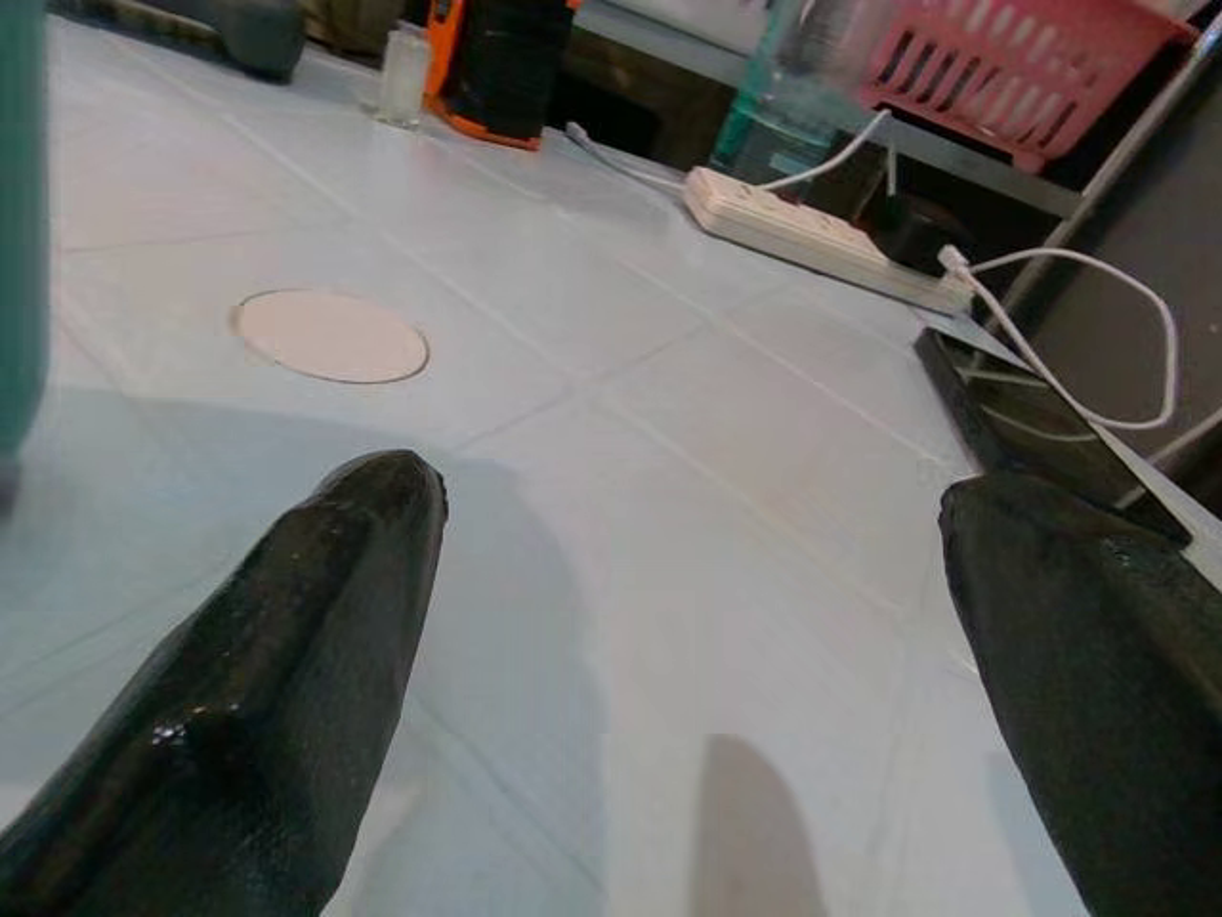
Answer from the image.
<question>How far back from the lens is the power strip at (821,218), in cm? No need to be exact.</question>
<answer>Approximately 50 cm</answer>
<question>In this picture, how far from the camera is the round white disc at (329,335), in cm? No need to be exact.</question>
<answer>Approximately 21 cm</answer>
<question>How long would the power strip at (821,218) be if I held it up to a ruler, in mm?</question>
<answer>Approximately 199 mm</answer>
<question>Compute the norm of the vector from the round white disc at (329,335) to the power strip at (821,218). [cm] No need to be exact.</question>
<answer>Approximately 38 cm</answer>
